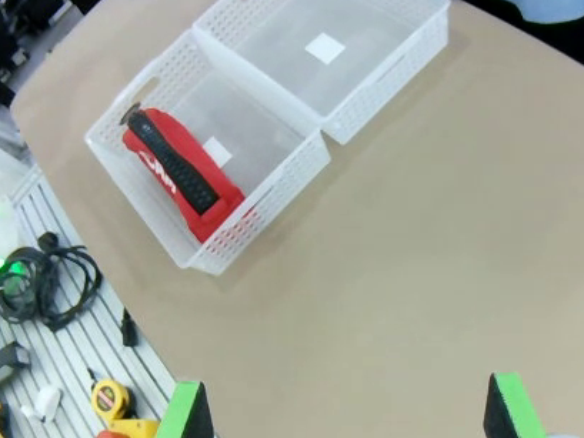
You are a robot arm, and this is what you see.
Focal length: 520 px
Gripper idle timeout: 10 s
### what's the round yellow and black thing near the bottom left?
Looks like a tape measure

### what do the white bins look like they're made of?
Plastic

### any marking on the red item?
Yes, it has white lettering printed on it.

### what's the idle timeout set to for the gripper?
The gripper idle timeout is set to 10 s.

### How much distance separates the camera from the pouch seen at (x=176, y=169)? In cm, please. Answer in a sentence.
Along the camera's viewing axis, the pouch seen at (x=176, y=169) is 55.6 cm out.

